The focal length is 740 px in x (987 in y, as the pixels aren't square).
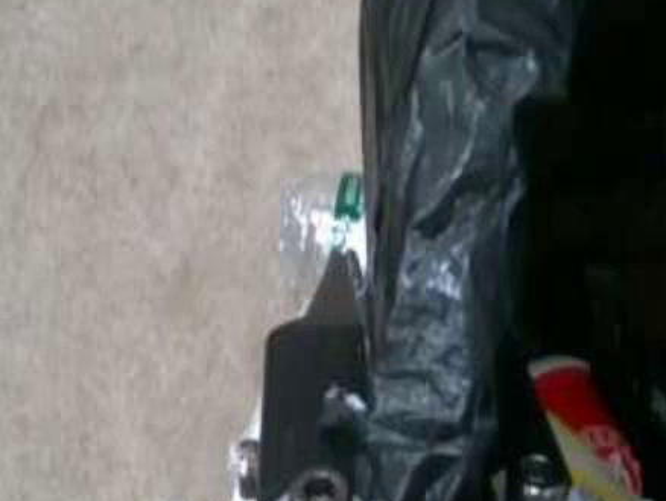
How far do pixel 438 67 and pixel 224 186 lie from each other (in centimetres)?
42.1

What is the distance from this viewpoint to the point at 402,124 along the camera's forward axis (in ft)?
0.382

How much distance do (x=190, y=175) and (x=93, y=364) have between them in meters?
0.122

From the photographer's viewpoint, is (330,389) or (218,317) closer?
(330,389)

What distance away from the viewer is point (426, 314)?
0.108m

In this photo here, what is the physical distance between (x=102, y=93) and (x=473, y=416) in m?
0.515

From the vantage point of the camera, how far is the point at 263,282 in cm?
48.9

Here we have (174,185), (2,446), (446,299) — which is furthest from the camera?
(174,185)

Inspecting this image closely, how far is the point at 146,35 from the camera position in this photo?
0.589 meters

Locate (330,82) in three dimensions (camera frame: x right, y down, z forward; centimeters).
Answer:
(-0.2, -8.9, 54.9)

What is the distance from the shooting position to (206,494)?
435mm

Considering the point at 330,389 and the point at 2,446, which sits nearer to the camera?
the point at 330,389

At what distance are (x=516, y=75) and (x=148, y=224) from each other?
43.4 centimetres

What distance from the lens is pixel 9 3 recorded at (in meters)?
0.624

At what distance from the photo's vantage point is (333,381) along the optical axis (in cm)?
11.7

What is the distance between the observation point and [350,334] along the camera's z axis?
0.125 m

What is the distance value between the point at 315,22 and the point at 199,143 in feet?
0.373

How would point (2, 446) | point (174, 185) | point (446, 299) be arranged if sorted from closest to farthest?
point (446, 299)
point (2, 446)
point (174, 185)

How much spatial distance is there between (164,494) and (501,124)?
1.219ft

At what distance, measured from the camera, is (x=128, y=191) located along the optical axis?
53.0 cm

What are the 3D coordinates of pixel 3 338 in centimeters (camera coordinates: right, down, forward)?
(-22.2, 4.5, 49.0)

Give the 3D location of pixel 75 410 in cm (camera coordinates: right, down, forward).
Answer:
(-16.4, 7.7, 46.4)
